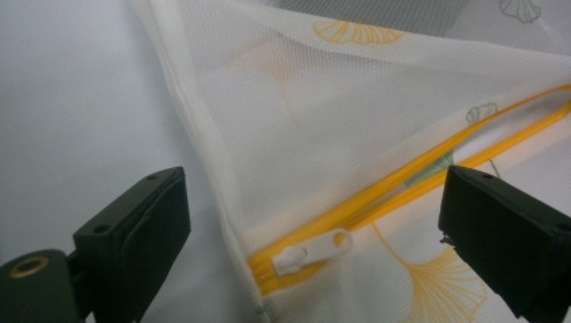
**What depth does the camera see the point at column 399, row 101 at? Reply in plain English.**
The point at column 399, row 101 lies at roughly 16.5 cm from the camera.

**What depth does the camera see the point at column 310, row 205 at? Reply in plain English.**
The point at column 310, row 205 lies at roughly 12.7 cm from the camera.

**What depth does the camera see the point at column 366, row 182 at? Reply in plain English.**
The point at column 366, row 182 lies at roughly 14.0 cm from the camera.

